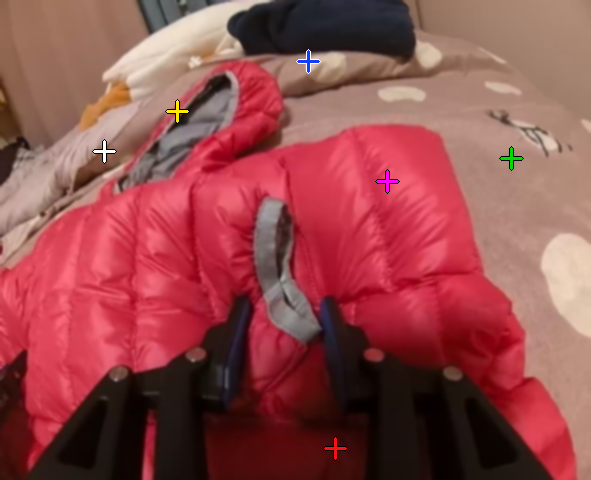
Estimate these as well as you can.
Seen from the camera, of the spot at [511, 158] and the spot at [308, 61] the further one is the spot at [308, 61].
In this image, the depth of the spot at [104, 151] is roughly 33.3 cm.
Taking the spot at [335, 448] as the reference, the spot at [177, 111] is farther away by 21.0 cm.
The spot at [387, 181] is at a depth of 11.6 cm.
